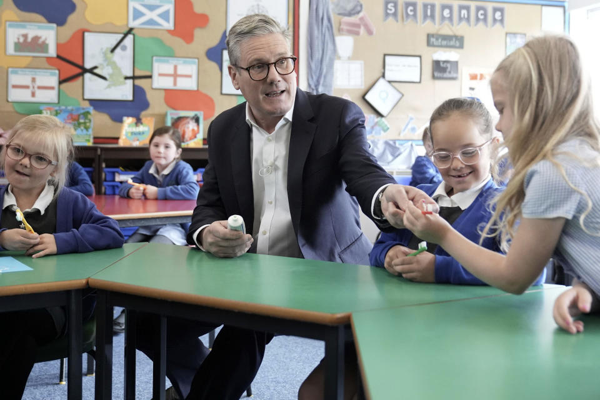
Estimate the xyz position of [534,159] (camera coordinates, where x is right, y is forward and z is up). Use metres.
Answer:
(0.43, 1.05, 0.07)

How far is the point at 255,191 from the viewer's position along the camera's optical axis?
1.98 metres

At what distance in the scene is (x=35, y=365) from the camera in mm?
2689

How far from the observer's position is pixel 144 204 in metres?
3.25

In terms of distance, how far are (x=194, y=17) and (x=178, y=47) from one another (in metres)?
0.28

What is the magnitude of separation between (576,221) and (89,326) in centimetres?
139

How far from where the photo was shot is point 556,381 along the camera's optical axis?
79cm

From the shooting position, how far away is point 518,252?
105cm

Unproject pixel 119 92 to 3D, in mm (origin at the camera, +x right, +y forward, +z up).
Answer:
(-1446, 4617, 856)

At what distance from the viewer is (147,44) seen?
4.66 metres

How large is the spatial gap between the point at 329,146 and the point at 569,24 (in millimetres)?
4275

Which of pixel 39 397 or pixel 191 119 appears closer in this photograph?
pixel 39 397

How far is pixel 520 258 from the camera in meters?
1.05

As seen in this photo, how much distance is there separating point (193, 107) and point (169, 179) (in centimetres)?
119

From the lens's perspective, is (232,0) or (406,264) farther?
(232,0)

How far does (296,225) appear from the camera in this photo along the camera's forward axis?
6.15ft

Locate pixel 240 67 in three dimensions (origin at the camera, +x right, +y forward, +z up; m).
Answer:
(-0.20, 1.92, 0.44)

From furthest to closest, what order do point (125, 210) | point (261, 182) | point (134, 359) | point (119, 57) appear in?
1. point (119, 57)
2. point (125, 210)
3. point (261, 182)
4. point (134, 359)

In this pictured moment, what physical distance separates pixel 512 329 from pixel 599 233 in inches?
8.8

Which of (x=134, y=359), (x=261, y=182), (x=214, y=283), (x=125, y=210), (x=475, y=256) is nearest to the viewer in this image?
(x=475, y=256)

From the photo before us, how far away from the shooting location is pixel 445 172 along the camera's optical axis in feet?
5.27

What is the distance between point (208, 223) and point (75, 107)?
3.13 metres

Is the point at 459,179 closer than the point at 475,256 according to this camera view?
No
